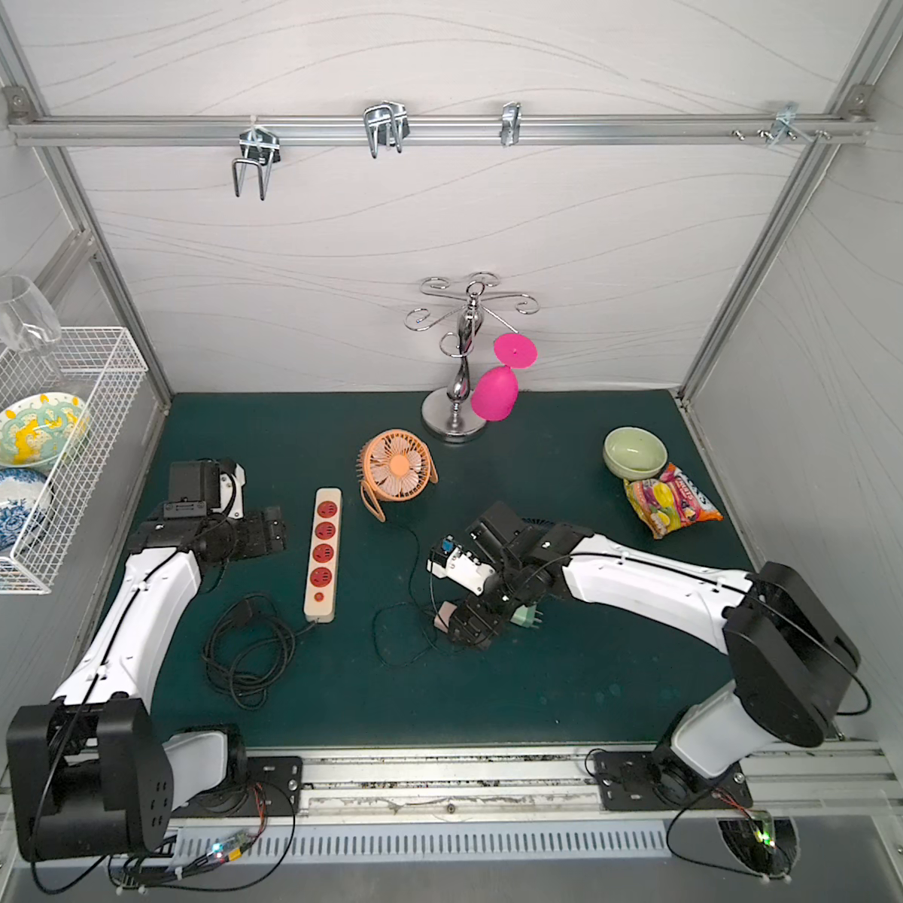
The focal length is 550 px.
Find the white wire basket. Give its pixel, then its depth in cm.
(4, 482), 64.3 cm
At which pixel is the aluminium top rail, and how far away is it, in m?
(23, 129), 0.787 m
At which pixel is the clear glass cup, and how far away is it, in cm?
(11, 300), 64.8 cm
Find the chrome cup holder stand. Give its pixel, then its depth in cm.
(451, 415), 118.9 cm
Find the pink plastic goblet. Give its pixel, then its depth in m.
(494, 397), 1.017 m
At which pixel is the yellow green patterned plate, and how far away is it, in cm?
(39, 428), 72.3 cm
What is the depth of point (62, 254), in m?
0.89
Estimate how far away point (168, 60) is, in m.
0.78
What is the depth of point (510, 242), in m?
0.99
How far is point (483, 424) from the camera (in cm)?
117.1
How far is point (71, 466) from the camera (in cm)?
63.7
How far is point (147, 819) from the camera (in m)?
0.41
